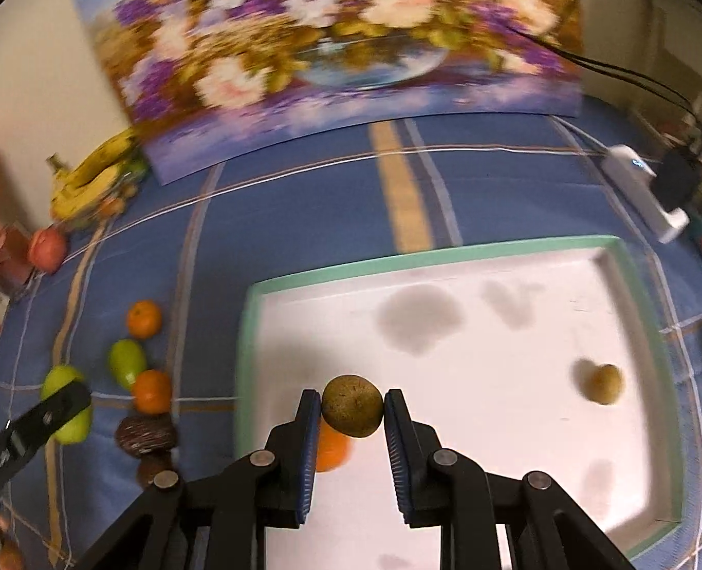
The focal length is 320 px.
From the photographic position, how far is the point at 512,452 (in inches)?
6.08

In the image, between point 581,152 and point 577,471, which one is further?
point 581,152

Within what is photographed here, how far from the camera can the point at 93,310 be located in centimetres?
28.6

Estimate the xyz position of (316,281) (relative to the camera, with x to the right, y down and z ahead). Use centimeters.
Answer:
(-2.4, -0.2, 21.9)

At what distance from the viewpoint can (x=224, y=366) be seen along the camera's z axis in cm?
22.2

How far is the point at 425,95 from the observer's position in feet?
1.027

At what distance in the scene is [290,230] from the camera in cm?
27.0

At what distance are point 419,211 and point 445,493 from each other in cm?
22.0

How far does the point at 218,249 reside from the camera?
0.915 ft

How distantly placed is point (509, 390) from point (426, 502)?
139 mm

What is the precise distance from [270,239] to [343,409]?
192 millimetres

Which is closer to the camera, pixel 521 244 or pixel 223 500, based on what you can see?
pixel 223 500

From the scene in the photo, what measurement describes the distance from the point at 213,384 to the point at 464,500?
209 mm

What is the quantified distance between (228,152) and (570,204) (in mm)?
387

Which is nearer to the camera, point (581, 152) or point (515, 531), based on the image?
point (515, 531)

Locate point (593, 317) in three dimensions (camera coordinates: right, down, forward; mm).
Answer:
(182, 19, 184)

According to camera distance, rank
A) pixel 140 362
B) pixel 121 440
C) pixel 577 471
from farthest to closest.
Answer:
1. pixel 140 362
2. pixel 121 440
3. pixel 577 471

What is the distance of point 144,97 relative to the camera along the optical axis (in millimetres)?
277

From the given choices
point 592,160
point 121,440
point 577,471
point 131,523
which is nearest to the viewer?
point 131,523

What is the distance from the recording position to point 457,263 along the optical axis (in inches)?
8.29

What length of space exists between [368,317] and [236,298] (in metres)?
0.111

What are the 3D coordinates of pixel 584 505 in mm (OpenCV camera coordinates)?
(153, 136, 122)

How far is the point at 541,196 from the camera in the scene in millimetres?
244
